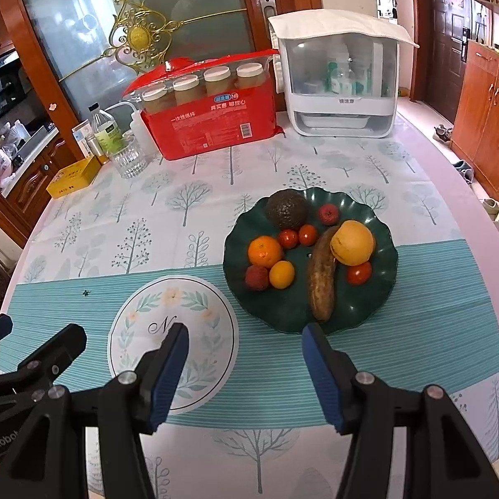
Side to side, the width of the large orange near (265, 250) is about 4.6cm.
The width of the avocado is 6.2cm.
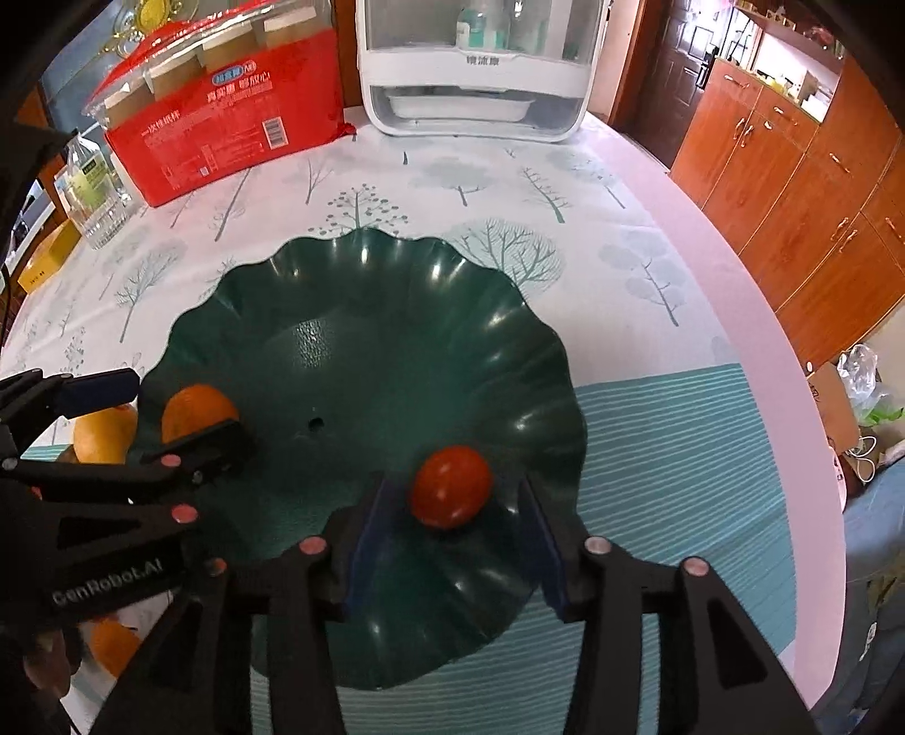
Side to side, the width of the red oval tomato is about 2.9cm.
